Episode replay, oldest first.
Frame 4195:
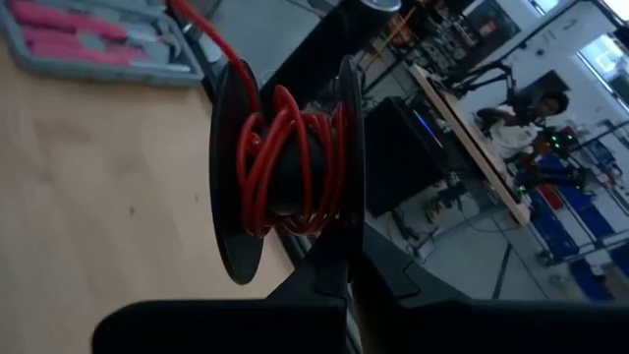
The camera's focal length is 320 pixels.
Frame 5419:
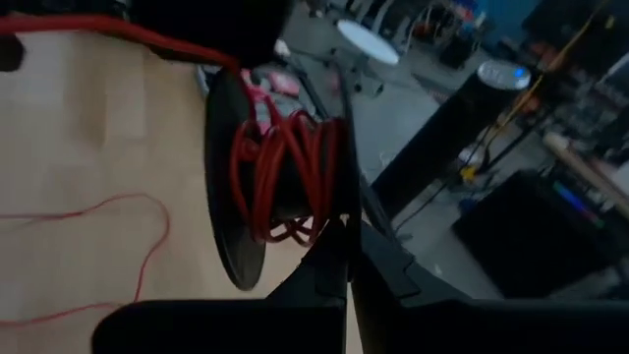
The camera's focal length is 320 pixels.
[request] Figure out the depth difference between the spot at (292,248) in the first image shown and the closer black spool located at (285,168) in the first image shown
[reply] ~12.1 inches.
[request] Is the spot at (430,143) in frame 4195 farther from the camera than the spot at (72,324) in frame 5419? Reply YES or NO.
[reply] YES.
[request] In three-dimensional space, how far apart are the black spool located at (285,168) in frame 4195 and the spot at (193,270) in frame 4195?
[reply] ~10.1 inches.
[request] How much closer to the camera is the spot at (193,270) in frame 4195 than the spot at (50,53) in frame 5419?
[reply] 3.9 inches.
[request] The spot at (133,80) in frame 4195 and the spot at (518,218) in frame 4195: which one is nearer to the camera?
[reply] The spot at (133,80) in frame 4195.
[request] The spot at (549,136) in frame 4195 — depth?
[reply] ~110.9 inches.
